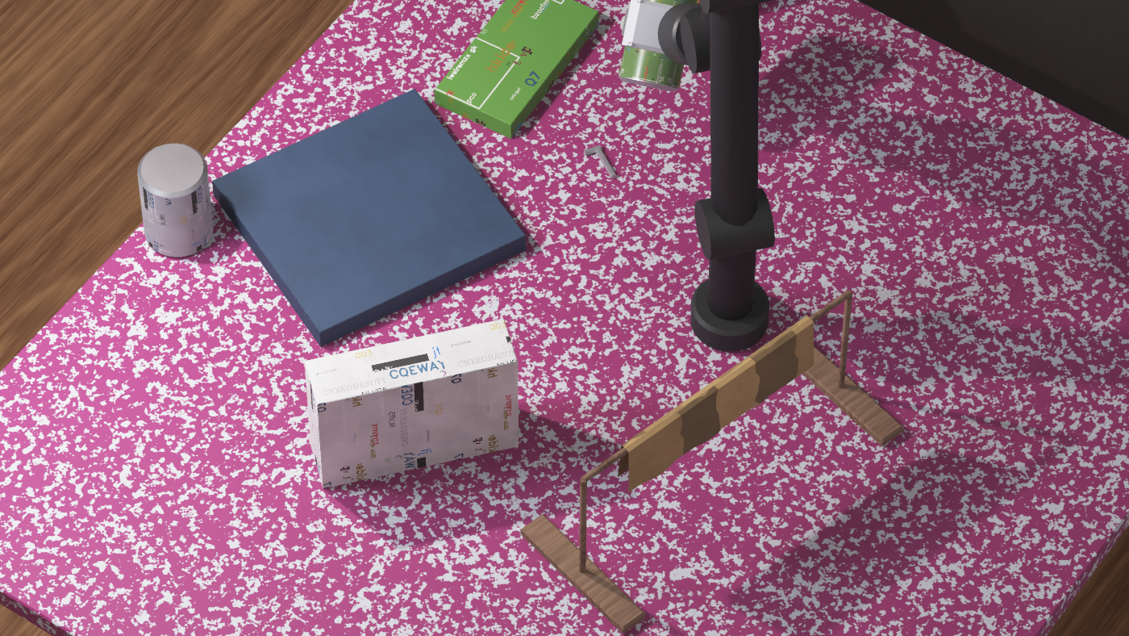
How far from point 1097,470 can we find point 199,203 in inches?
38.70

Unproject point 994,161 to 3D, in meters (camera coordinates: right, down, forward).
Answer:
(0.468, -0.171, 4.909)

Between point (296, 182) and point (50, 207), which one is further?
point (50, 207)

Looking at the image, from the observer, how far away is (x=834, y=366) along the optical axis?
4.727 meters

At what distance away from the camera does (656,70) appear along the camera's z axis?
15.730ft

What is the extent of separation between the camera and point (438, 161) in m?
4.871

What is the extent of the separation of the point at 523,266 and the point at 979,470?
1.777 ft

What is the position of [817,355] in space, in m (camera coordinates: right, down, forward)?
(0.265, 0.039, 4.735)

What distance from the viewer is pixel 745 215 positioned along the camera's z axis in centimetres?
460.2

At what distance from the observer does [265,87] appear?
600.3 cm

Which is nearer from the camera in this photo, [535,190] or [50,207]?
[535,190]

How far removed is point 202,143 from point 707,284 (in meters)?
1.354

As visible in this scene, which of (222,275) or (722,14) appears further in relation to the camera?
(222,275)

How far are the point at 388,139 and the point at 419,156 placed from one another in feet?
0.139

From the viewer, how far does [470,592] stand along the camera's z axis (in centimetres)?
456.9

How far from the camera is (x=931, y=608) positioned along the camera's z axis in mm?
4559

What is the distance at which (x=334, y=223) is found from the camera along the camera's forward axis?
15.812 ft
